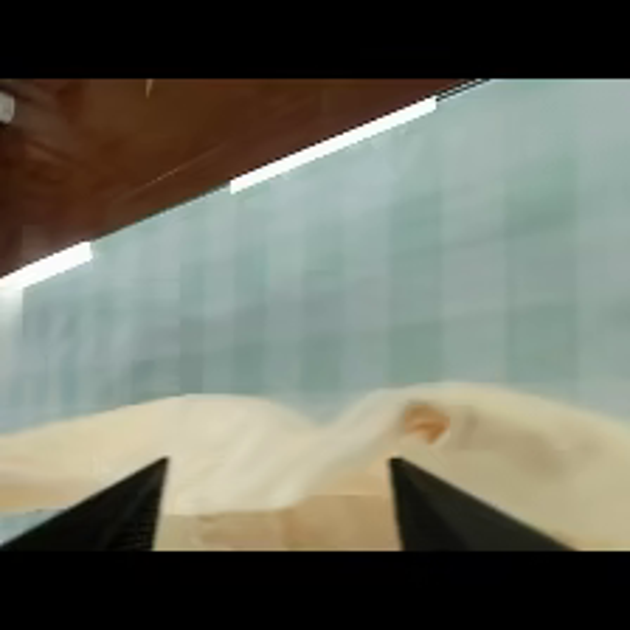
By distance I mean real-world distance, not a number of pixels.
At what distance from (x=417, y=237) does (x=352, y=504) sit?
6.86 inches

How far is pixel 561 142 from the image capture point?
0.342m

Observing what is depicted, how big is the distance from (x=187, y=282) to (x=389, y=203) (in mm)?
228

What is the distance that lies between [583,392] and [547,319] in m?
0.042

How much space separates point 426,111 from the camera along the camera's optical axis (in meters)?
0.408

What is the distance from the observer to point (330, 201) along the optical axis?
0.463m

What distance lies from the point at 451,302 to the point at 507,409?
72mm

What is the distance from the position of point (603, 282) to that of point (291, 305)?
0.725 ft

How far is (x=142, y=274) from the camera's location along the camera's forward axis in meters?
0.649

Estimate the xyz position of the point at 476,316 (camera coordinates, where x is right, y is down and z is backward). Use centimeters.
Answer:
(11.5, -2.0, -36.6)

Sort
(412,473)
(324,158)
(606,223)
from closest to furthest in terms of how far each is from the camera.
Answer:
(412,473) < (606,223) < (324,158)

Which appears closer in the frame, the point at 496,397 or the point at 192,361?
the point at 496,397

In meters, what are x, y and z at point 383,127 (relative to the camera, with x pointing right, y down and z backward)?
(0.074, -0.150, -0.433)

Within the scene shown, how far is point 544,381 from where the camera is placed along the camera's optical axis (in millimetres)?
333

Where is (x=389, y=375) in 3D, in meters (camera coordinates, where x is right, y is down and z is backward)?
(0.073, 0.016, -0.407)

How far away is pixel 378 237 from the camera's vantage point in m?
0.426

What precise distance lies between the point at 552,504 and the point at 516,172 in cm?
17.9

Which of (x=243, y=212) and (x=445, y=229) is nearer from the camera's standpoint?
(x=445, y=229)

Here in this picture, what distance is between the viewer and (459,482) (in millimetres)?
362

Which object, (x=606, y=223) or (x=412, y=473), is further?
(x=606, y=223)

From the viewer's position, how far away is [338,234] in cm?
45.3

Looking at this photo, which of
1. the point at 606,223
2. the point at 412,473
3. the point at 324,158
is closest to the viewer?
the point at 412,473

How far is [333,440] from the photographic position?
436mm
